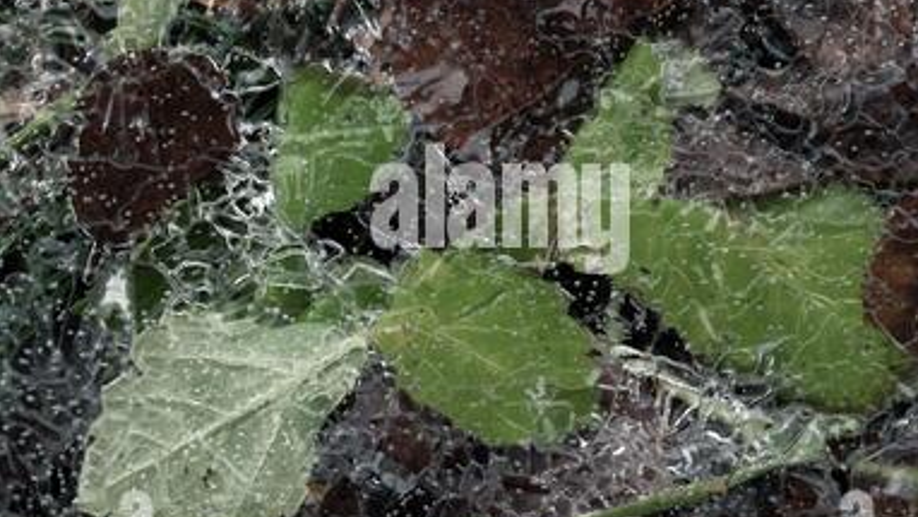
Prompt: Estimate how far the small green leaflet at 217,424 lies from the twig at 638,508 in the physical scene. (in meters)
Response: 0.069 metres

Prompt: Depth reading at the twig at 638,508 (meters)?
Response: 0.401 metres

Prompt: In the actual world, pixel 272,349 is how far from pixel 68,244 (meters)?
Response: 0.038 metres

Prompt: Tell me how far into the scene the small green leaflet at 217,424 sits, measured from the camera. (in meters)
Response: 0.403 metres

